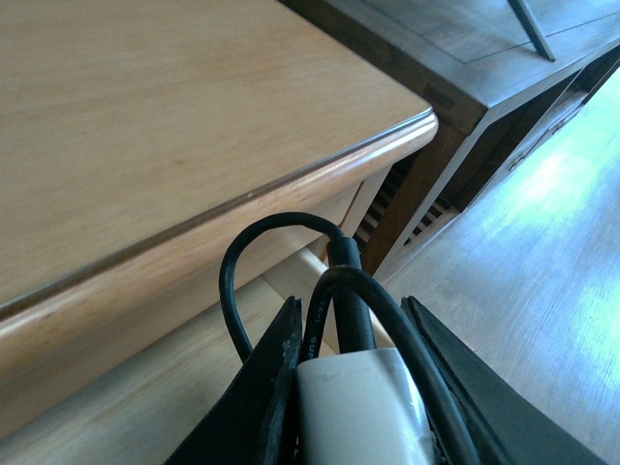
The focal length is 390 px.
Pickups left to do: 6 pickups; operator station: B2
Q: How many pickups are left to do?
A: There are 6 pickups left to do.
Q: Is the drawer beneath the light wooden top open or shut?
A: The drawer is open.
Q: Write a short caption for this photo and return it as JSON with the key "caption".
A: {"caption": "A black gripper holds a white object with a black cable beside wooden furniture"}
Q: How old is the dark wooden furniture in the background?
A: I can't tell its age from the photo.
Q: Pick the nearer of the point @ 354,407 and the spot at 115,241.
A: The point @ 354,407.
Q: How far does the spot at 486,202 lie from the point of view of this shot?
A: 112.6 centimeters.
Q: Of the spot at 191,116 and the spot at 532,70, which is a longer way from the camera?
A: The spot at 532,70.
